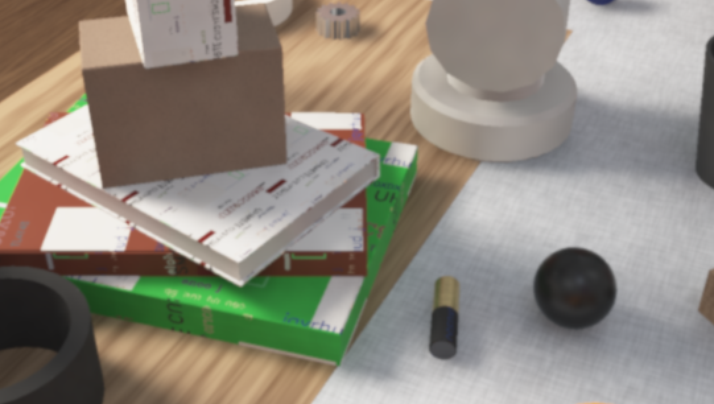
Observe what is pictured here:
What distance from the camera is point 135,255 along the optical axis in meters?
0.52

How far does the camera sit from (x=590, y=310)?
0.51m

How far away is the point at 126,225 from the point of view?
0.54 metres

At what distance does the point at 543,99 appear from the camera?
0.65 meters

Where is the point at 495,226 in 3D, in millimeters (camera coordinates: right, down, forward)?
(84, 15, 602)

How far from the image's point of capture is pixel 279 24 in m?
0.81

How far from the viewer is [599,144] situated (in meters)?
0.68

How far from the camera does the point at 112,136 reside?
51.5cm

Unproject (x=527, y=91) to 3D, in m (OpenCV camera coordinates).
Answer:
(0.112, -0.073, 0.652)

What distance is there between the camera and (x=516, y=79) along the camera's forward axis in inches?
24.46

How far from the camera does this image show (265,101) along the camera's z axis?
525 millimetres
